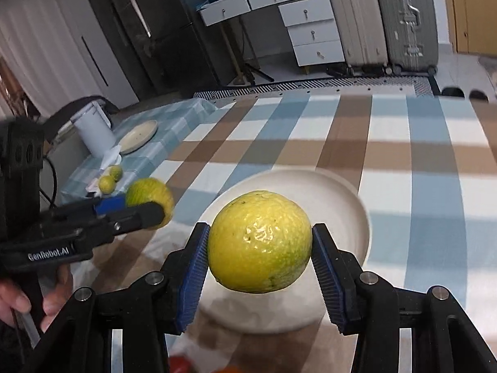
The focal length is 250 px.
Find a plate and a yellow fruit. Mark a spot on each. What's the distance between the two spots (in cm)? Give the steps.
Plate: pixel (324, 195), depth ≈ 28.1 cm
Yellow fruit: pixel (261, 236), depth ≈ 9.6 cm
Difference in the image plane ≈ 7.4 cm
Depth difference = 28.1 − 9.6 = 18.5 cm
Total distance = √(difference in the image plane² + depth difference²) = √(7.4² + 18.5²) = 19.9 cm
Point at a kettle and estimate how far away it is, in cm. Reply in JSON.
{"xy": [93, 125], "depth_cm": 91.7}
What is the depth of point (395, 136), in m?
0.330
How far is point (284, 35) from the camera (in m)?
2.007
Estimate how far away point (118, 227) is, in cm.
15.3
